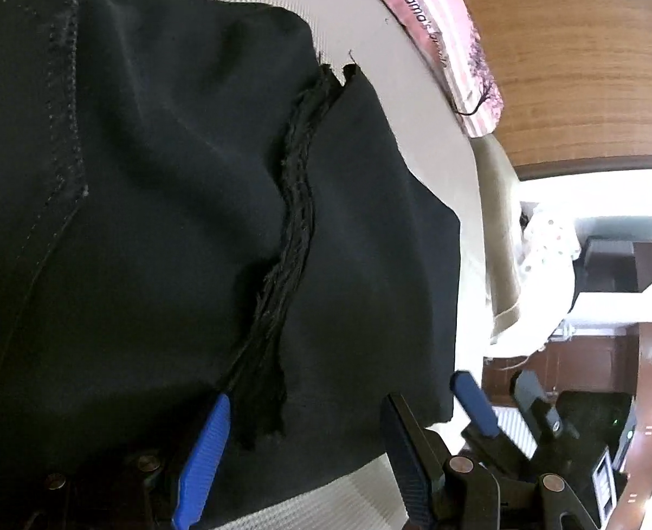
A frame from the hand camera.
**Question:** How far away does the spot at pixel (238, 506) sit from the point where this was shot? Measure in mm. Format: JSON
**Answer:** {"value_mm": 103}

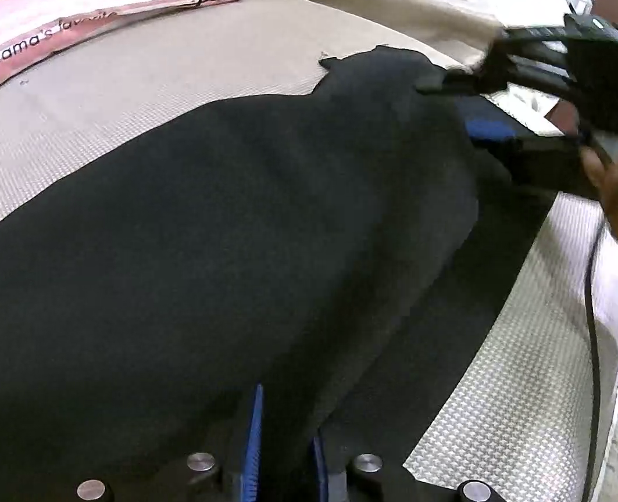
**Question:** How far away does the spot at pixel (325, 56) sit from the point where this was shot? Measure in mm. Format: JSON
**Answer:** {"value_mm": 319}

